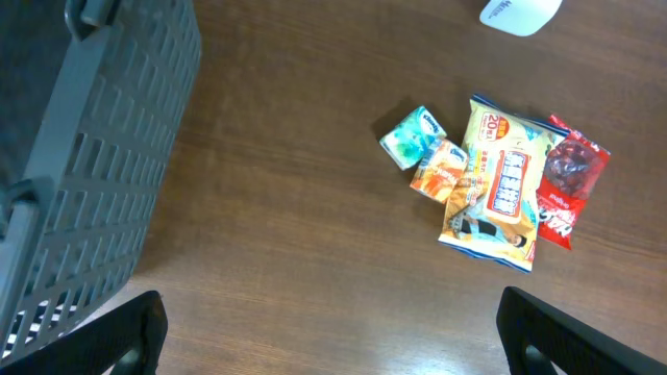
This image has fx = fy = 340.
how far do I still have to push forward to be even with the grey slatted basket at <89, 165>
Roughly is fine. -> 13 cm
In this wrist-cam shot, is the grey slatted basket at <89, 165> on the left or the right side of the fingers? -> left
